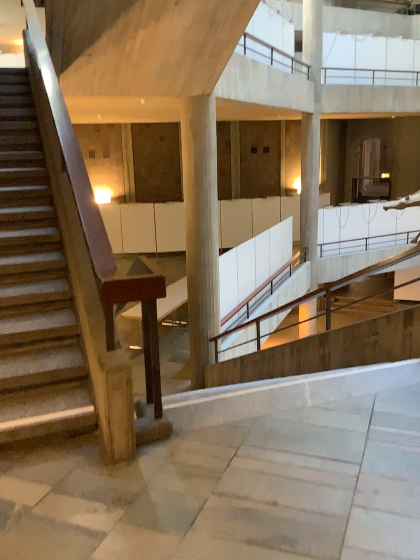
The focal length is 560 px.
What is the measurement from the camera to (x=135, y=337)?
3.65 meters

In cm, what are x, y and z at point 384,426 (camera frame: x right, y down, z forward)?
(94, 79, 301)

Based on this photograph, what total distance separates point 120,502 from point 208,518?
0.42 m

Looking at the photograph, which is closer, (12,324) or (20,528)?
(20,528)

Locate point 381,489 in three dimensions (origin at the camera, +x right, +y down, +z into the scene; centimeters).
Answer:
(76, 93, 248)

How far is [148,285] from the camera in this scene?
2676 millimetres

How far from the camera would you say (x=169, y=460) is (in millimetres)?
2791

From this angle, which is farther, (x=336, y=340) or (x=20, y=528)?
(x=336, y=340)

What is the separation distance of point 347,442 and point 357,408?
402mm

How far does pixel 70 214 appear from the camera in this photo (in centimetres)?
344

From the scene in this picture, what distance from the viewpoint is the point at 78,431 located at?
3077 millimetres

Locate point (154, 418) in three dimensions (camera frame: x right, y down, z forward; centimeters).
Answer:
(-30, 74, 299)

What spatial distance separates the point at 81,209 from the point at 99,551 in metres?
1.96

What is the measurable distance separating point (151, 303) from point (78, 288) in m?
0.73

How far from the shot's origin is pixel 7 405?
316 centimetres

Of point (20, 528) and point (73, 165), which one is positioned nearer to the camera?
point (20, 528)

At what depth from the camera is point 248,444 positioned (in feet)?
9.54

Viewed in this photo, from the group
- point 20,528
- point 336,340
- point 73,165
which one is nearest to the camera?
point 20,528

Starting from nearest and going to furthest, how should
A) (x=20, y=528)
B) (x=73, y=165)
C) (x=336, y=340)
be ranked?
(x=20, y=528) < (x=73, y=165) < (x=336, y=340)

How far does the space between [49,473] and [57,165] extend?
1.93 metres

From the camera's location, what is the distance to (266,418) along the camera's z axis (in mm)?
3168

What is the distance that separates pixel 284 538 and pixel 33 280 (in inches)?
97.3

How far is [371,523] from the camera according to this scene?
2.27 meters
